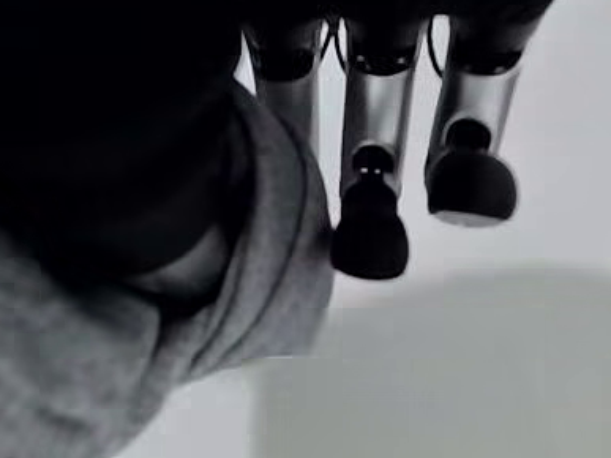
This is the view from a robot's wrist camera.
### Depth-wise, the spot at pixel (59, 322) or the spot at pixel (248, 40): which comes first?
spot at pixel (59, 322)

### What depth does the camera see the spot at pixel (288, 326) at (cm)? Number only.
12.0

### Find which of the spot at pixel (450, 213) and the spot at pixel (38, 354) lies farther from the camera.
spot at pixel (450, 213)

